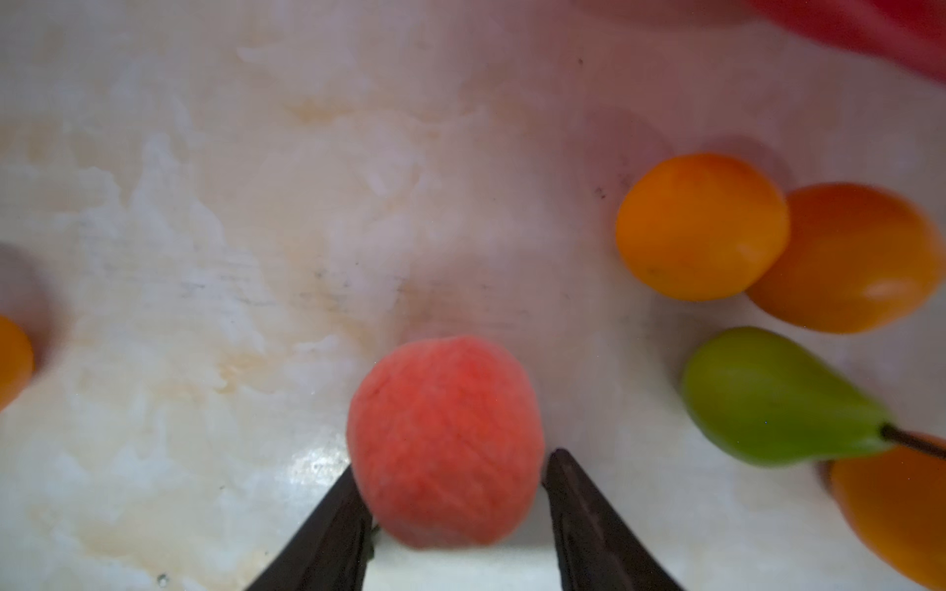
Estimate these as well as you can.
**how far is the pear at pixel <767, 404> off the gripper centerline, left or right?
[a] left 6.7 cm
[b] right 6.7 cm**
[b]

